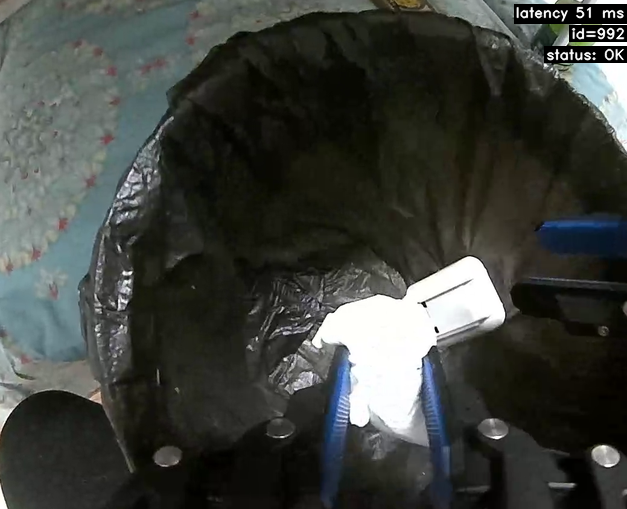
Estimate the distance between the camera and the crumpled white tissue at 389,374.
10 cm.
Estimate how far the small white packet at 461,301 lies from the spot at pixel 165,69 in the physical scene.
31 cm.
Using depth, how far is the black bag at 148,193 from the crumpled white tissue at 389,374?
11 cm.
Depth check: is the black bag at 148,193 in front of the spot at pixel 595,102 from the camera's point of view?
Yes.
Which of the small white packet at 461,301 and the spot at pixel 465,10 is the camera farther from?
The spot at pixel 465,10.
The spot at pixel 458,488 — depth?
6 cm.
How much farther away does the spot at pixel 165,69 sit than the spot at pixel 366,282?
7 cm.
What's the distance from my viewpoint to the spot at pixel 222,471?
7 cm.
